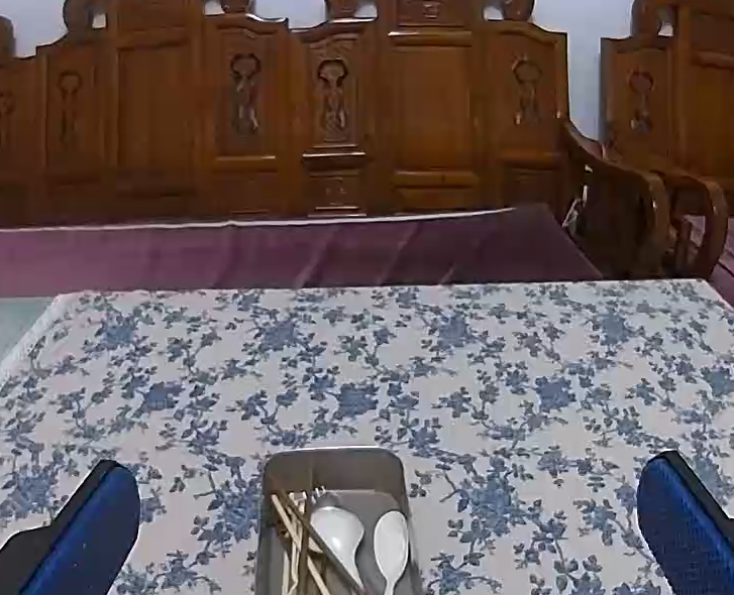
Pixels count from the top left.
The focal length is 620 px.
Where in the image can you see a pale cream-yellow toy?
I can't find the pale cream-yellow toy in this picture.
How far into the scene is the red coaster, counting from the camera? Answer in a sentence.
This photo doesn't show any red coaster.
